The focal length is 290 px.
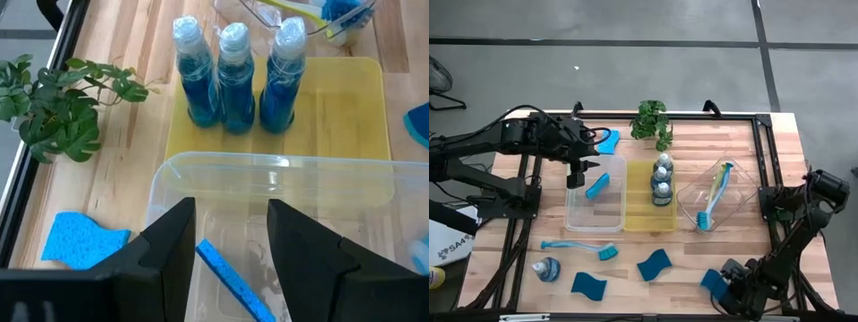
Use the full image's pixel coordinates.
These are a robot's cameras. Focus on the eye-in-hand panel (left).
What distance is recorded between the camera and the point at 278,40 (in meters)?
0.28

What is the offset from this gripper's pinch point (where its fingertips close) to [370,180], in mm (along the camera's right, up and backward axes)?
(137, 2, -161)

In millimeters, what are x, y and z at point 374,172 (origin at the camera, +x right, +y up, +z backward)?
(139, -10, -254)

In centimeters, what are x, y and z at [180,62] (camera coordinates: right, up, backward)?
(-3.6, 10.6, -31.2)

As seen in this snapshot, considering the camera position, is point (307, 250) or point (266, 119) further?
point (266, 119)

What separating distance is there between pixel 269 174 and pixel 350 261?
0.726 feet

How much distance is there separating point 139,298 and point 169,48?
0.49 meters

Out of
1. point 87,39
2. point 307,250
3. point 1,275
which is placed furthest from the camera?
point 87,39

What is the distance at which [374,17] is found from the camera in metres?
0.46

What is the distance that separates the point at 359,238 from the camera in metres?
0.35

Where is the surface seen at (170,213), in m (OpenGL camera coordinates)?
(-0.014, -0.016, -0.090)

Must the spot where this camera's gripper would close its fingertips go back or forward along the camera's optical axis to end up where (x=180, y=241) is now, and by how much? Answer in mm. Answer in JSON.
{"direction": "back", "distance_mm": 38}

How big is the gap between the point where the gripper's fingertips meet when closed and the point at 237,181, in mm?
202

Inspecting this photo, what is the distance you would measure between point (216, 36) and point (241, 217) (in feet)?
0.99

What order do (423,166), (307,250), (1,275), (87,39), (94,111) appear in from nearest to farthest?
(1,275), (307,250), (423,166), (94,111), (87,39)

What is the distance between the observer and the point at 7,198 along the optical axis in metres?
0.40

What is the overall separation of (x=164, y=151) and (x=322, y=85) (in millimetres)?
248

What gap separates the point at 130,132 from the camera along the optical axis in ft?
1.43

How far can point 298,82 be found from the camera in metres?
0.31

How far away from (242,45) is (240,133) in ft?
0.50

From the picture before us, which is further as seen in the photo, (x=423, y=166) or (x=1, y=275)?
(x=423, y=166)

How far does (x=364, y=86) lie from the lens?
399 millimetres

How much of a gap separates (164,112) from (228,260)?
23.2 centimetres

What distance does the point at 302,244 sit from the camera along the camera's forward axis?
0.08 metres

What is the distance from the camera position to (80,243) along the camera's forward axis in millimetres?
368

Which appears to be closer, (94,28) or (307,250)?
(307,250)

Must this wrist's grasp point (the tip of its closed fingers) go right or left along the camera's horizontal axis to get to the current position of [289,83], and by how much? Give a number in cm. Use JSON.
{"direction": "right", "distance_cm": 7.0}
